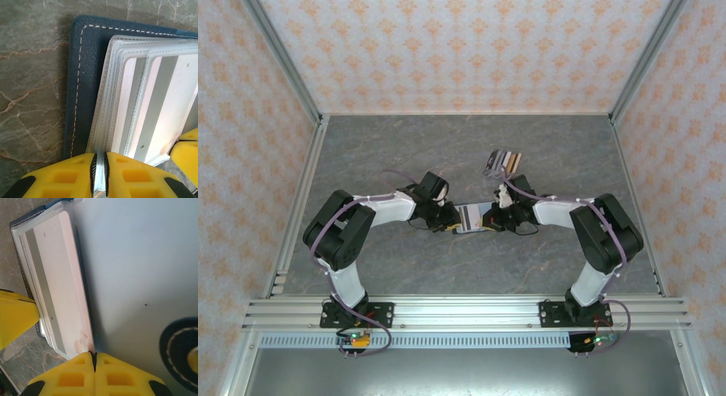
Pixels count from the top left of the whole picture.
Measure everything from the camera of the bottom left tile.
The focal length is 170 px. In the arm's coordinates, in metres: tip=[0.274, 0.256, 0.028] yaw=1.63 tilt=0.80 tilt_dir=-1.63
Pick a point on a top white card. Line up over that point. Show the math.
Top white card: at (60, 282)
Where the gripper would land: (110, 352)
Error right in the image ≈ -0.030 m
Error up in the image ≈ 0.039 m
Image right, in the arm's axes = (cos(yaw), sin(yaw)) = (cos(1.63), sin(1.63)) = (-0.059, 0.998)
Image up, in the arm's axes = (-sin(yaw), cos(yaw)) = (-0.998, -0.059)
Move = error right × image right + error up × image up = -0.030 × (-0.059, 0.998) + 0.039 × (-0.998, -0.059) = (-0.037, -0.032) m
Goal = tip + move = (0.274, 0.256) + (-0.037, -0.032) = (0.237, 0.224) m
Length of the move = √((-0.037)² + (-0.032)²) = 0.049 m
Lined up to begin with (within 0.02 m)? 0.049 ≥ 0.02, so no
